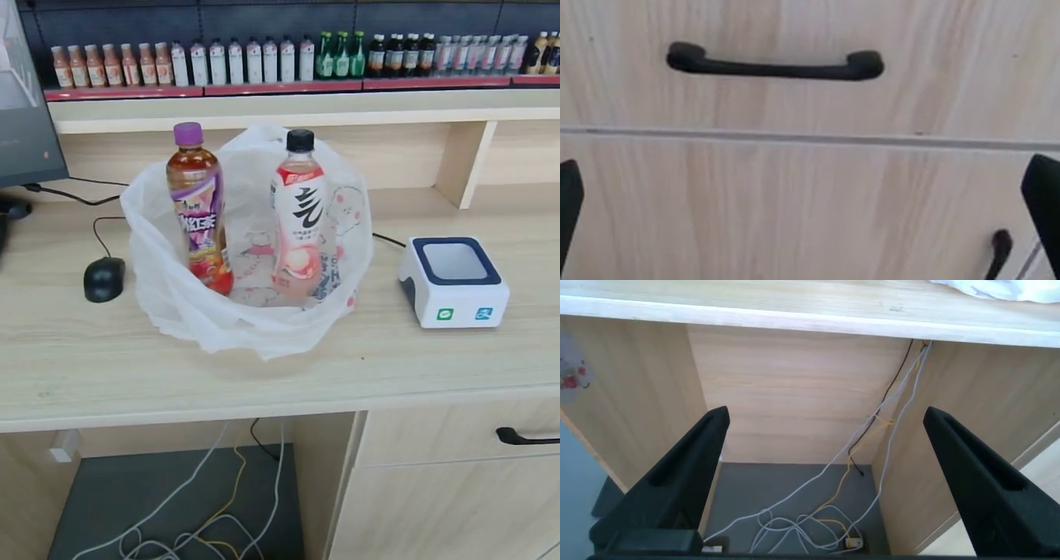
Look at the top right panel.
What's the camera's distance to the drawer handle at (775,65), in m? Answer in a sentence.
Measured from the camera, the drawer handle at (775,65) is 0.37 m away.
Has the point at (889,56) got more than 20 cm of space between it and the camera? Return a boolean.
true
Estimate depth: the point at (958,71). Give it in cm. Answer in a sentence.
Looking through the camera, the point at (958,71) is about 40 cm away.
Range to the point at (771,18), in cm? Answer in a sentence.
The estimated depth of the point at (771,18) from the camera is 36 cm.
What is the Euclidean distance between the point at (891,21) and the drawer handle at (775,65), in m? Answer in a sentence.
Taking depth into account, the point at (891,21) and the drawer handle at (775,65) are 0.08 m apart.
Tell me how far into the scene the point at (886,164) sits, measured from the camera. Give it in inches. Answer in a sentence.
The distance from the camera to the point at (886,164) is 18 in.
